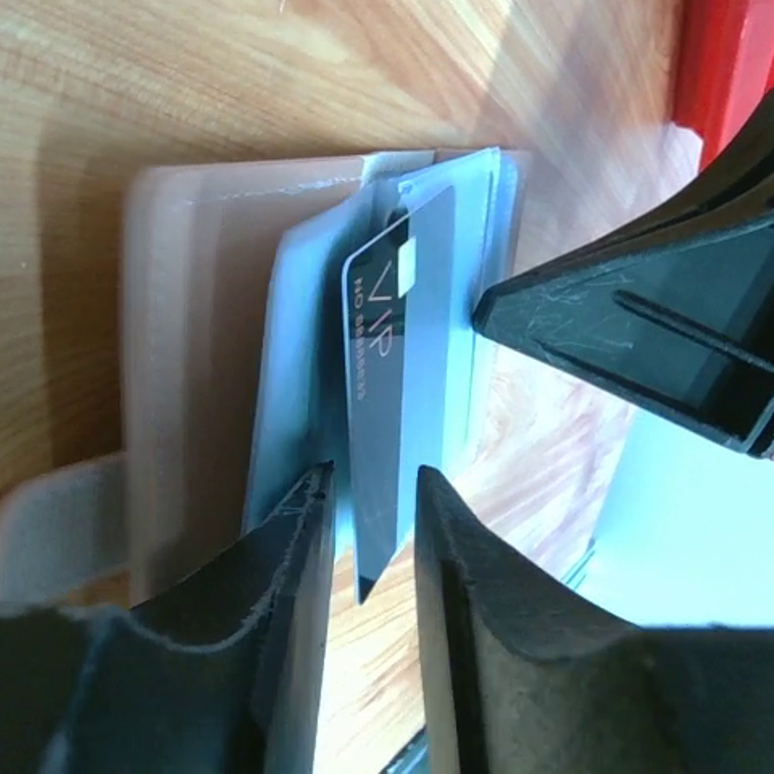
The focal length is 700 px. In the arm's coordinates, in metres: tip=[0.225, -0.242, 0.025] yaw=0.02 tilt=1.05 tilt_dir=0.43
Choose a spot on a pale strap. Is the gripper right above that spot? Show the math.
Pale strap: pixel (55, 547)
Where the gripper would land: (356, 469)
Gap right in the image ≈ -0.060 m
Gap up in the image ≈ 0.016 m, ignoring height (the point only appears below the landing spot because of the viewpoint)
Image right, in the arm's axes = (cos(yaw), sin(yaw)) = (cos(0.02), sin(0.02)) = (1.000, 0.020)
Image up, in the arm's axes = (-sin(yaw), cos(yaw)) = (-0.020, 1.000)
Move = gap right * image right + gap up * image up = -0.060 * (1.000, 0.020) + 0.016 * (-0.020, 1.000) = (-0.060, 0.015) m
Goal = tip + move = (0.225, -0.242) + (-0.060, 0.015) = (0.165, -0.227) m
Distance to move = sqrt((-0.060)^2 + 0.015^2) = 0.062 m
Lined up (within 0.02 m)? 0.062 >= 0.02, so no
